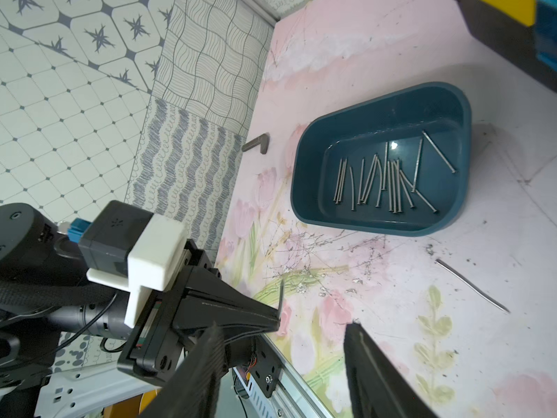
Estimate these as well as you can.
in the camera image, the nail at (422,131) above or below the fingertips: Above
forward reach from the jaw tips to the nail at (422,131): 10.5 inches
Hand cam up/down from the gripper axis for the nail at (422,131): Up
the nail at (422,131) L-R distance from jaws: 7.5 inches to the right
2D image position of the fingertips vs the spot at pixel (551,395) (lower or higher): Higher
